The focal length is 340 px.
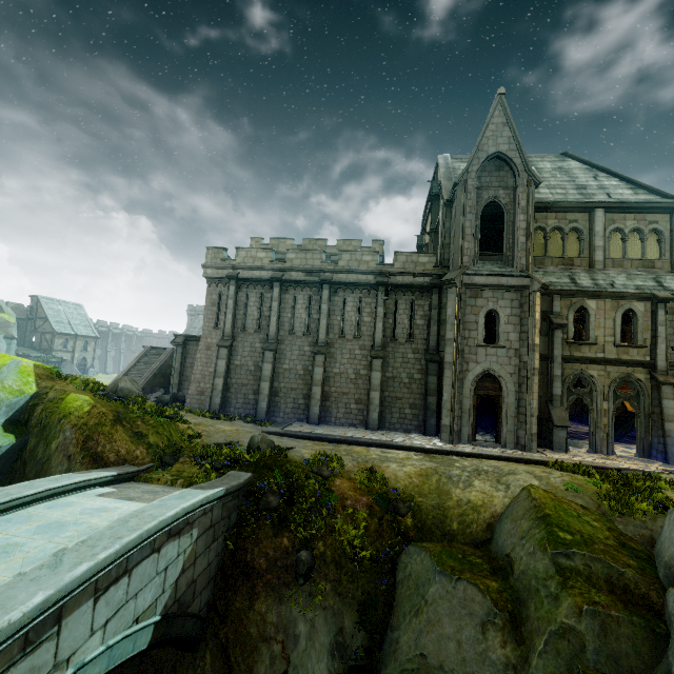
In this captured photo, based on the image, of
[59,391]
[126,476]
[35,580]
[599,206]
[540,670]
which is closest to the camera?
[35,580]

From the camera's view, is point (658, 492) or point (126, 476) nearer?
point (126, 476)

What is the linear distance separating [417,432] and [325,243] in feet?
71.5

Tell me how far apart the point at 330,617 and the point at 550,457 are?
39.0 feet

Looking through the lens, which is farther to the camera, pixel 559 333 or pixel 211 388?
pixel 211 388

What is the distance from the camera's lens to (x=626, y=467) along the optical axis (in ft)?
48.6

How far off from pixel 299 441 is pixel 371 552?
6533 mm

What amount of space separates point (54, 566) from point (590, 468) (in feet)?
51.9

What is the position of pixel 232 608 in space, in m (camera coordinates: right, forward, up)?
(-2.72, 8.74, -7.03)

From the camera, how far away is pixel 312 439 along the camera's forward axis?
638 inches

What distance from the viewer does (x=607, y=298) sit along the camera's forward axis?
17.9 m

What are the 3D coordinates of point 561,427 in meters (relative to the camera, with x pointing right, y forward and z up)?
(11.26, 16.88, -4.51)

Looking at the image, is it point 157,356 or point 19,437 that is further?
point 157,356

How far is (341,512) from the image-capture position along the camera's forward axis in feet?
35.4

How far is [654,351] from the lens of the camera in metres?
17.2

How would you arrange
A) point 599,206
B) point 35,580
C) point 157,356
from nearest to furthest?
1. point 35,580
2. point 599,206
3. point 157,356

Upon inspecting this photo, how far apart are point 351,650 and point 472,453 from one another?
9085 millimetres

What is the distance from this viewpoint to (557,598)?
6.73 metres

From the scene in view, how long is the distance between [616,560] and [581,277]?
52.7 ft

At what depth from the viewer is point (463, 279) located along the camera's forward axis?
703 inches

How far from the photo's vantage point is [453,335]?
57.4 feet

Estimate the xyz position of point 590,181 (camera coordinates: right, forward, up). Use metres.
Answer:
(16.11, 21.44, 9.88)

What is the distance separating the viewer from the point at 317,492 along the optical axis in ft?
36.3
